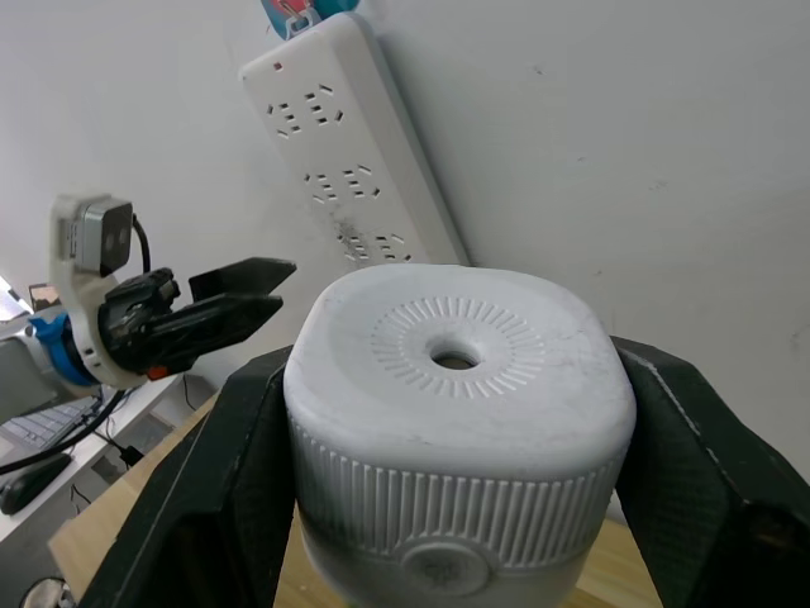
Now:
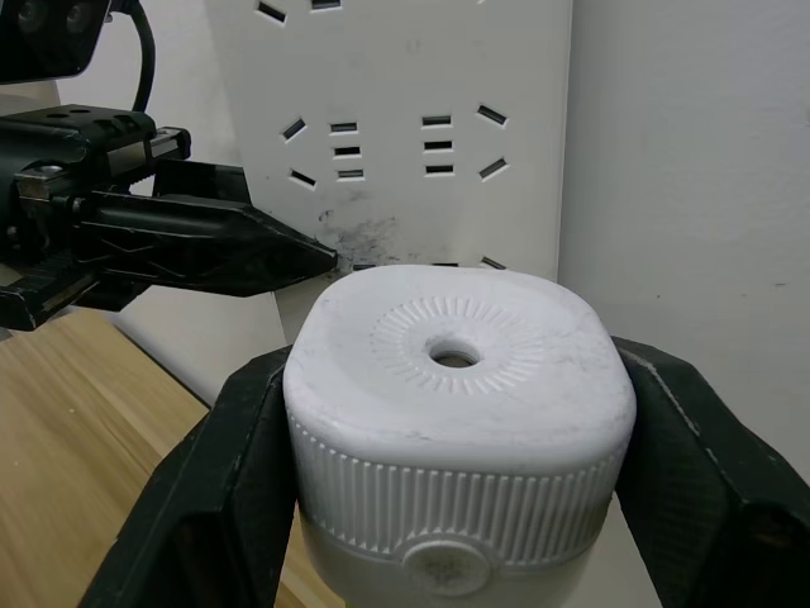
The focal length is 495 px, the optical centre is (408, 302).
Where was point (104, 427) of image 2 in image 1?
hidden
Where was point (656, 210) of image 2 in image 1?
[522, 149]
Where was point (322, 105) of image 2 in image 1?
[311, 170]
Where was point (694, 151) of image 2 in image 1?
[521, 109]
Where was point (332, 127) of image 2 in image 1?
[318, 176]
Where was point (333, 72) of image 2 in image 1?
[310, 152]
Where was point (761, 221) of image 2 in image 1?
[573, 131]
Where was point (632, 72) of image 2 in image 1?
[469, 82]
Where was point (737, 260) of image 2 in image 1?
[576, 158]
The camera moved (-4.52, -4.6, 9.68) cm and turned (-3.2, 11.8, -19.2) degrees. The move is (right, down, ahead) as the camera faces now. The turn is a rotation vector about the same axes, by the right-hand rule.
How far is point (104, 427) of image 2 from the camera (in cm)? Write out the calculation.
In image 1: hidden, so can't triangulate
Depth by eye ≈ 43.3 cm
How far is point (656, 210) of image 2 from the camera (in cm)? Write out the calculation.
In image 1: (522, 149)
Lens distortion: small
With the camera's turn undone = (522, 149) rotated by (3.2, -11.8, 19.2) degrees = (468, 153)
Shift in x = 468 − 656 = -188 px
Pixels from centre = 468 − 408 = 60 px
Depth = (focal length × move right − pixels from centre × move ahead) / shift = (495 × (-4.52) − 60 × 9.68) / (-188) = (-2237.4 − 580.8) / (-188) = -2818.2 / (-188) = 15.0 cm
